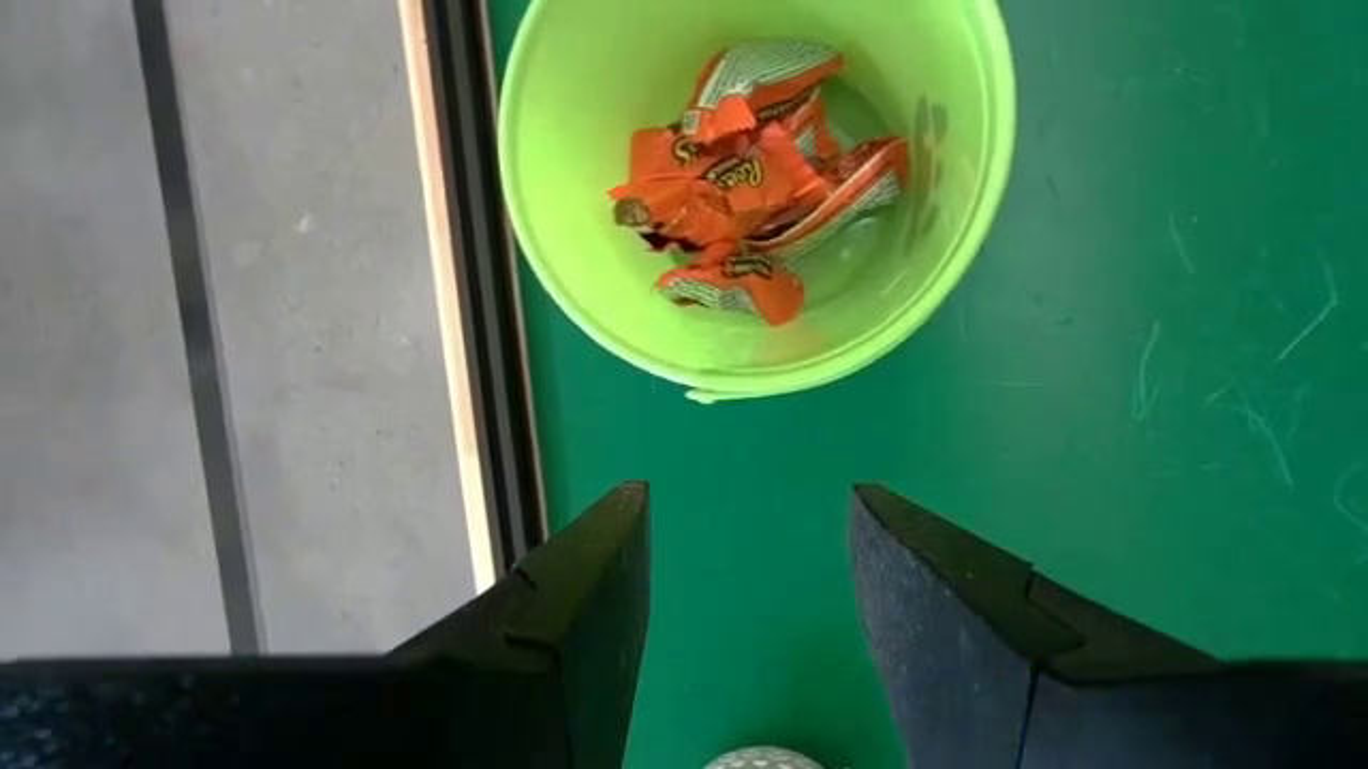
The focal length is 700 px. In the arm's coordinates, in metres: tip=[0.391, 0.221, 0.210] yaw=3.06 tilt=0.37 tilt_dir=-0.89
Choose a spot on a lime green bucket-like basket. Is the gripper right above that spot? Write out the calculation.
Lime green bucket-like basket: at (610, 54)
Spot straight below the gripper: (837, 396)
Gap right in the picture ~ -0.071 m
Gap up in the picture ~ 0.124 m
Picture right, in the arm's axes = (cos(yaw), sin(yaw)) = (cos(3.06), sin(3.06)) = (-0.997, 0.082)
Picture up, in the arm's axes = (-sin(yaw), cos(yaw)) = (-0.082, -0.997)
Move = gap right * picture right + gap up * picture up = -0.071 * (-0.997, 0.082) + 0.124 * (-0.082, -0.997) = (0.061, -0.129) m
Goal = tip + move = (0.391, 0.221) + (0.061, -0.129) = (0.452, 0.092) m
Length of the move = sqrt(0.061**2 + (-0.129)**2) = 0.143 m
Lined up (within 0.02 m)? 0.143 >= 0.02, so no
